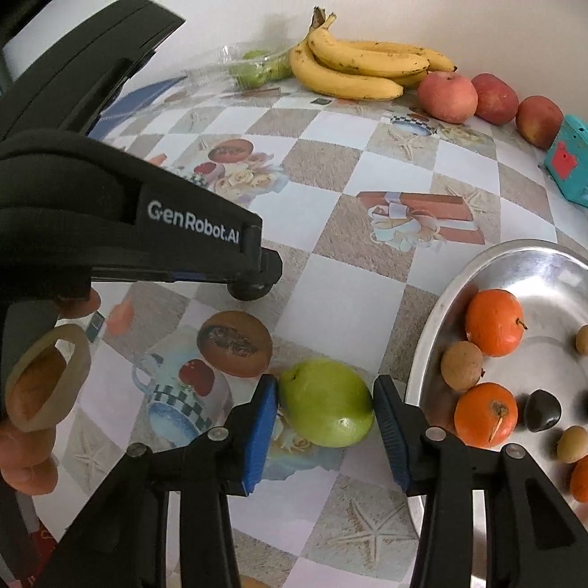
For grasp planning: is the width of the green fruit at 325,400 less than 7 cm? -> yes
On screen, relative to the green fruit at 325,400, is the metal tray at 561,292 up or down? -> up
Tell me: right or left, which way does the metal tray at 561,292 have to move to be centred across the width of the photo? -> left
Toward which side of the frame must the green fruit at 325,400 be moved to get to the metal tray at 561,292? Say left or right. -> right
